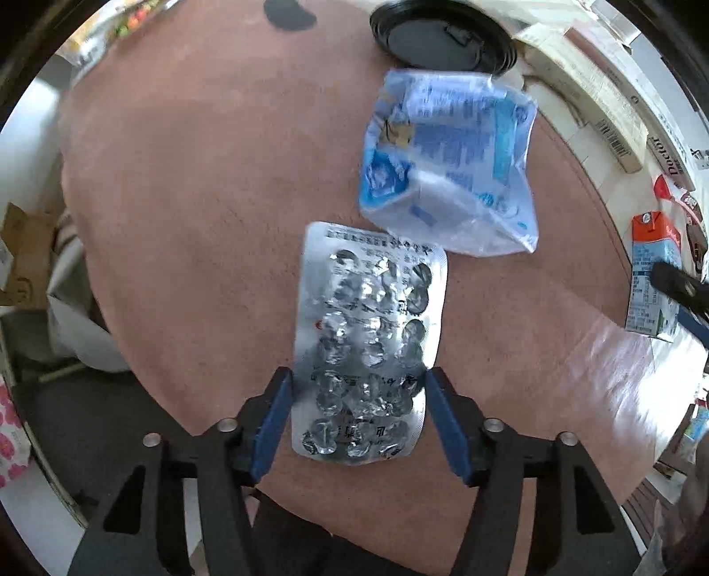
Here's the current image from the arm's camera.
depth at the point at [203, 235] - 108mm
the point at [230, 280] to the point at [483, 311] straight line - 110mm
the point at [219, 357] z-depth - 111mm
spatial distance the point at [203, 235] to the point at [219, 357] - 56mm
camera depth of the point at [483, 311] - 109mm
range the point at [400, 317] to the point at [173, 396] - 122mm
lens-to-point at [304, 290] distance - 107mm
